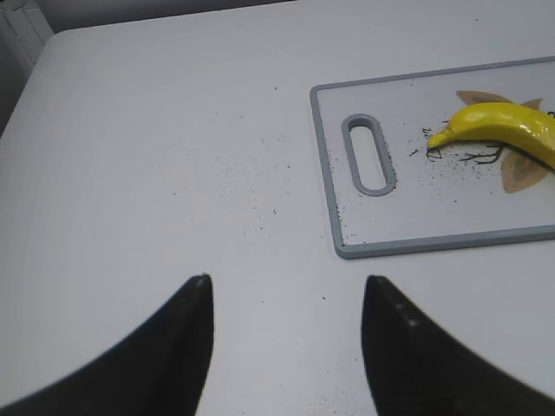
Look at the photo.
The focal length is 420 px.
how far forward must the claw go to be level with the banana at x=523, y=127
29.1 centimetres
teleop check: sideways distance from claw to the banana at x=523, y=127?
Right by 21.9 centimetres
